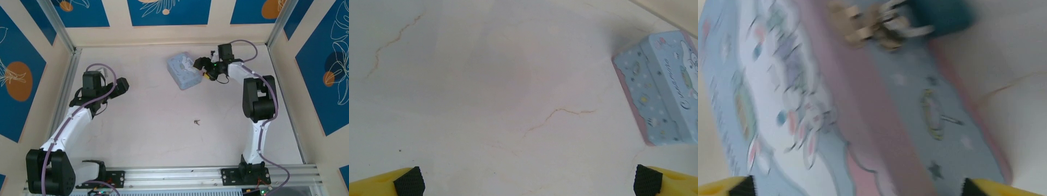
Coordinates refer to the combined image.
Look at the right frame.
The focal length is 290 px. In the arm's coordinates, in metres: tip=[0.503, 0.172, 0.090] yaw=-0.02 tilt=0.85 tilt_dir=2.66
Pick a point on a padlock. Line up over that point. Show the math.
Padlock: pixel (937, 10)
Going straight down, the gripper lands at: (859, 190)
Offset right in the image ≈ -0.005 m, after correcting for the viewing angle (in raw pixels, the point is right of the landing spot)
Offset up in the image ≈ 0.065 m
Image right, in the arm's axes = (cos(yaw), sin(yaw)) = (cos(-0.02), sin(-0.02)) = (1.000, -0.020)
Image up, in the arm's axes = (-sin(yaw), cos(yaw)) = (0.020, 1.000)
Move = offset right × image right + offset up × image up = -0.005 × (1.000, -0.020) + 0.065 × (0.020, 1.000) = (-0.004, 0.065) m
Target = tip + move = (0.503, 0.172) + (-0.004, 0.065) = (0.499, 0.237) m
Length of the move = √((-0.004)² + 0.065²) = 0.065 m
Lined up before the move (within 0.02 m)? 0.065 ≥ 0.02, so no
